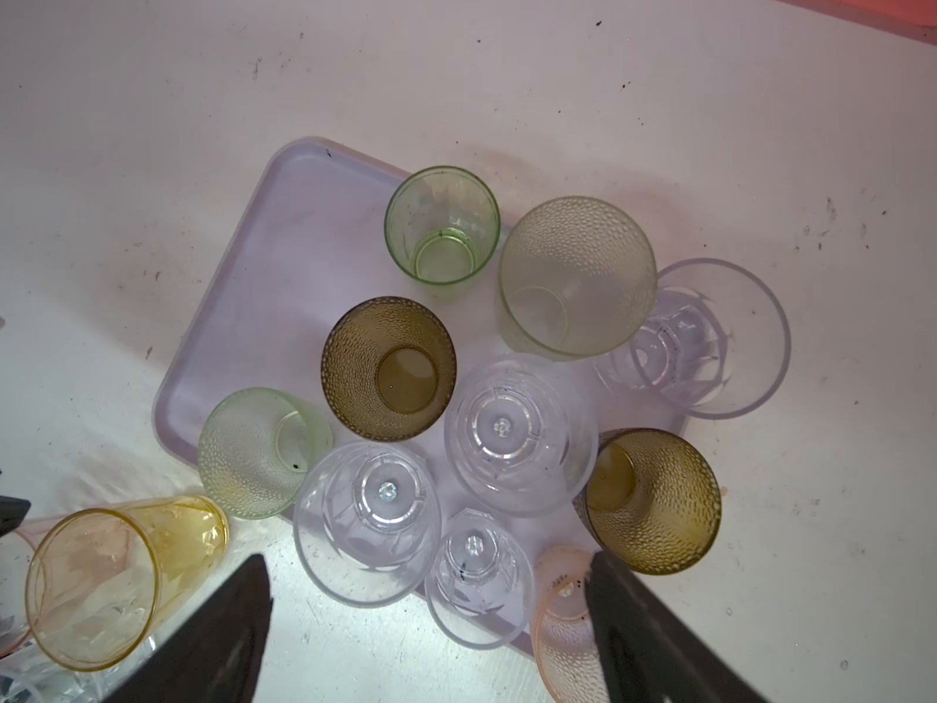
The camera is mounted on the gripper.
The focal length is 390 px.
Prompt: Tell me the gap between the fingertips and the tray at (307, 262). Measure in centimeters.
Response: About 29.0 cm.

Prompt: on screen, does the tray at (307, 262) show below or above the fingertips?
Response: Above.

